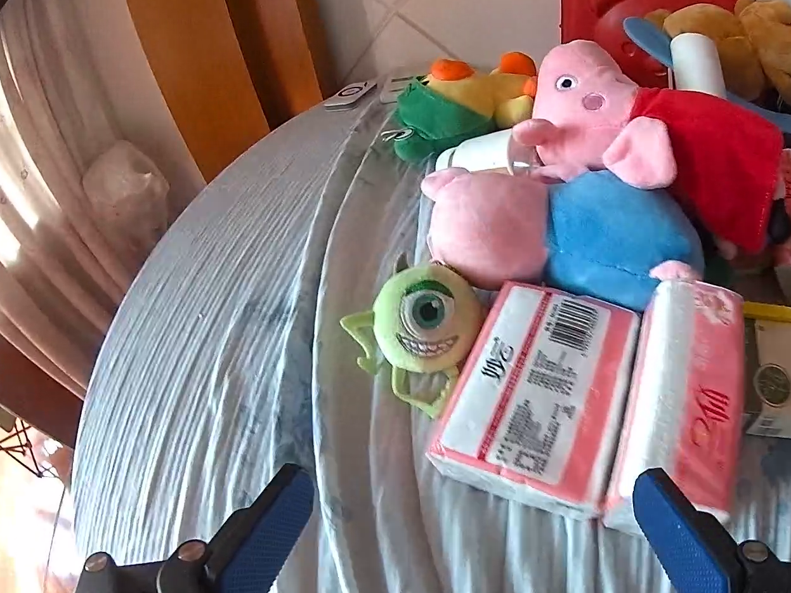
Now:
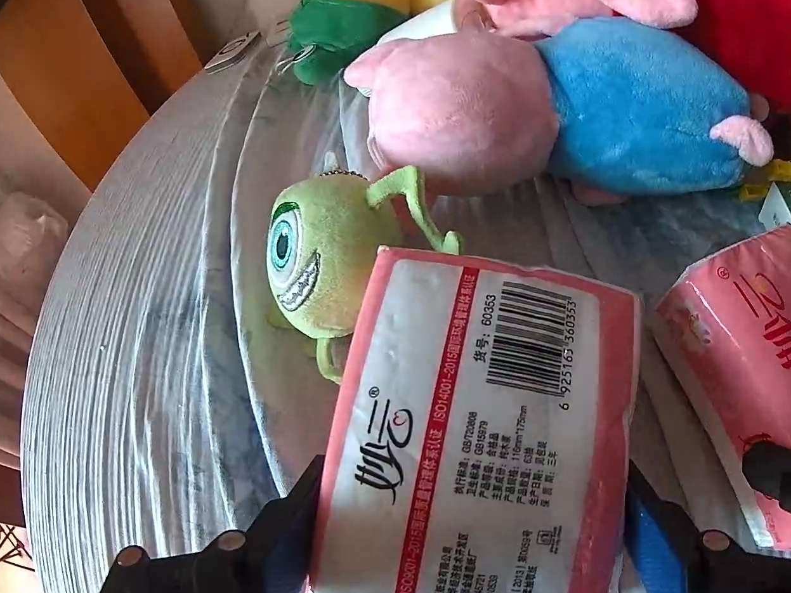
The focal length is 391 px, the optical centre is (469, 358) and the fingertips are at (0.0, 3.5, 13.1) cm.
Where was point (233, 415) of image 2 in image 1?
[294, 391]
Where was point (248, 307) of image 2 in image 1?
[324, 326]
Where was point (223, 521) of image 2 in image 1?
[265, 458]
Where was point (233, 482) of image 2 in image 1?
[281, 432]
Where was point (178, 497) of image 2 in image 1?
[234, 435]
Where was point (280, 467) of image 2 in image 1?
[320, 430]
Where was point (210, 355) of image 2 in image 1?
[289, 349]
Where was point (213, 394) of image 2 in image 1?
[285, 374]
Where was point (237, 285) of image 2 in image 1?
[320, 308]
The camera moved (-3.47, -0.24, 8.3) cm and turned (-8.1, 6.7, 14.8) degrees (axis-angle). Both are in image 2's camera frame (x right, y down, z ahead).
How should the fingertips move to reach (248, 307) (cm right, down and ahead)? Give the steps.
Match in image 1: (324, 326)
Lens distortion: too large to triangulate
Depth ≈ 17.3 cm
Right of the camera ≈ -11.2 cm
Down from the camera ≈ -2.5 cm
From the fingertips = (right, down, depth) - fingertips = (-11.2, -2.5, 17.3) - (0.0, 3.5, 13.1) = (-11.2, -6.0, 4.2) cm
Would the fingertips close on that exact spot? no
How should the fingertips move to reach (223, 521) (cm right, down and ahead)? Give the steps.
Match in image 1: (265, 458)
Lens distortion: too large to triangulate
Depth ≈ 14.2 cm
Right of the camera ≈ -11.3 cm
Down from the camera ≈ 7.5 cm
From the fingertips = (right, down, depth) - fingertips = (-11.3, 7.5, 14.2) - (0.0, 3.5, 13.1) = (-11.3, 4.0, 1.1) cm
Would the fingertips close on that exact spot? no
